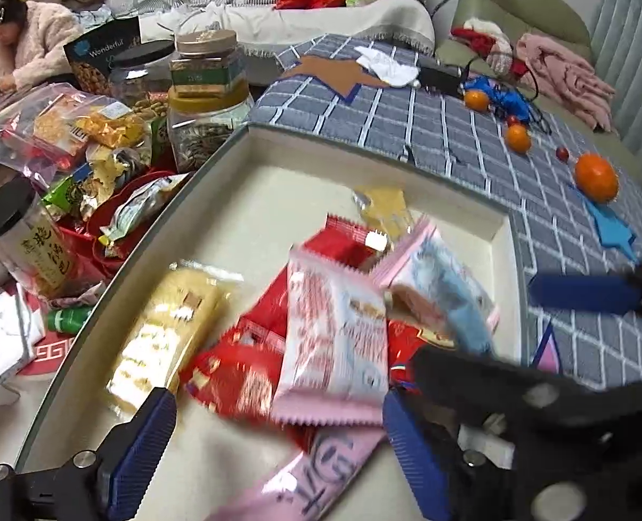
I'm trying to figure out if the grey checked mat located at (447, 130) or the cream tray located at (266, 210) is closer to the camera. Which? The cream tray
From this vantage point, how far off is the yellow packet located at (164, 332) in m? 0.138m
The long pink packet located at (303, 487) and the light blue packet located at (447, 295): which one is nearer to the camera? The long pink packet
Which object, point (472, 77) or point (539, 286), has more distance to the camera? Point (472, 77)
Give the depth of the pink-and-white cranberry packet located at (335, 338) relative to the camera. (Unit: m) 0.127m
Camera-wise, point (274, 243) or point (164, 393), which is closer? Point (164, 393)
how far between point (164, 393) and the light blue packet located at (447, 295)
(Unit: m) 0.118m
